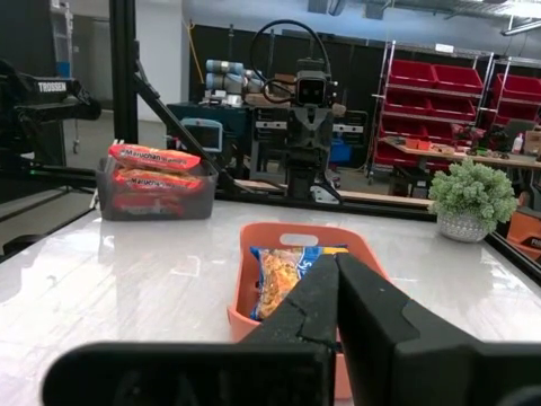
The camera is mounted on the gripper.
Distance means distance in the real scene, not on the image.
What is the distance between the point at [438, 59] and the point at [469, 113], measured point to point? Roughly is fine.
From the point at [438, 59] to the point at [469, 113] it is 33 inches.
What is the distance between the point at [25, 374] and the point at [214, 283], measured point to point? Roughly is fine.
From the point at [25, 374] to the point at [214, 283] it is 8 inches.
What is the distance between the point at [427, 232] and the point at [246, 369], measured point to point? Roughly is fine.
From the point at [427, 232] to the point at [246, 369] it is 28 inches.
